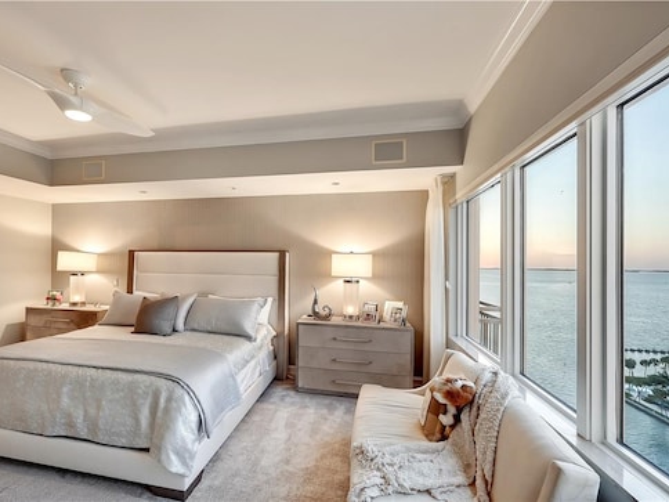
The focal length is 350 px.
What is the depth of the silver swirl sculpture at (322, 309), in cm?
378.6
